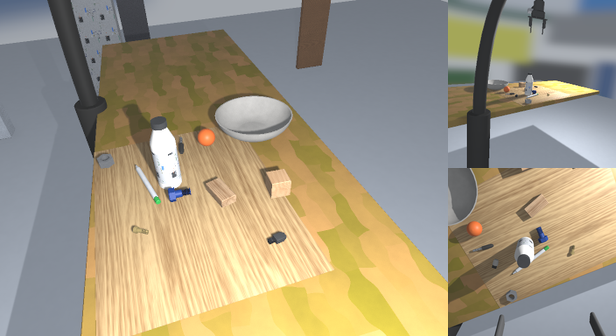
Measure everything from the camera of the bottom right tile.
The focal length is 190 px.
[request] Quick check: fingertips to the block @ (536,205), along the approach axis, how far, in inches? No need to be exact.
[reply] The block @ (536,205) is 15 in ahead.
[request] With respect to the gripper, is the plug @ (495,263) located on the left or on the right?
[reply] Pretty sure it's left.
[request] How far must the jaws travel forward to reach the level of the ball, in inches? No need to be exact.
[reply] Looks like 14 in.
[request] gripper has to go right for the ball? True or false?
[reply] false
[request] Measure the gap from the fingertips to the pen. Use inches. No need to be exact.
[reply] Looks like 16 in.
